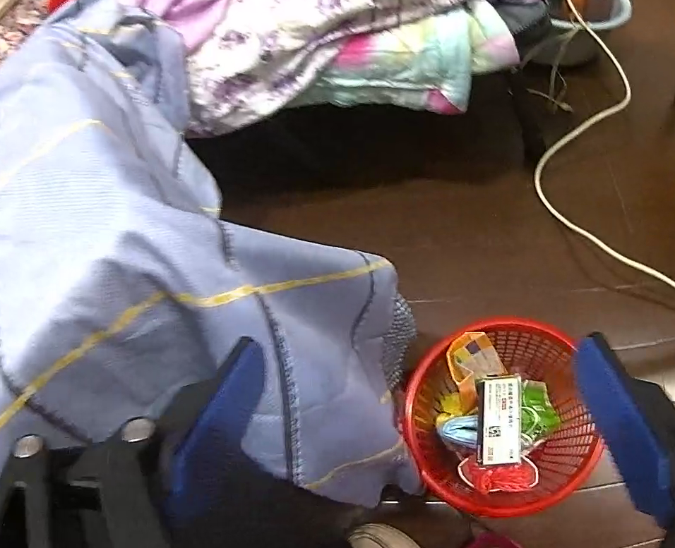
Please report the distance between the lens and pixel (414, 15). (Unit: centimetres)
47
Please report the distance between the lens and the blue checked quilt at (68, 252). (Unit: centimetres)
18
Please report the distance between the lens and pixel (599, 258). (Unit: centimetres)
60
Please report the distance between the lens and pixel (613, 230). (Unit: centimetres)
61
Please report the distance between the lens and pixel (306, 284). (Unit: centimetres)
29
Please report the distance between the lens and pixel (193, 36). (Unit: centimetres)
53
